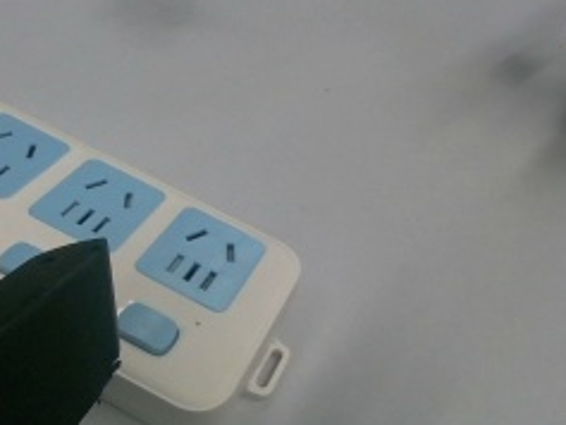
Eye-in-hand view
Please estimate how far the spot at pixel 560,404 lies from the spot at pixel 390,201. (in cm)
~12 cm
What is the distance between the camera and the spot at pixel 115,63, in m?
~0.29 m
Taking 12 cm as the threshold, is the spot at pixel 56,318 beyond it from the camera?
nope
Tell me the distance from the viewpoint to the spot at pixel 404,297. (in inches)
~9 in
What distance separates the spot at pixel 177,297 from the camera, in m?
~0.17 m
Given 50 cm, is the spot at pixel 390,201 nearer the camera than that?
yep
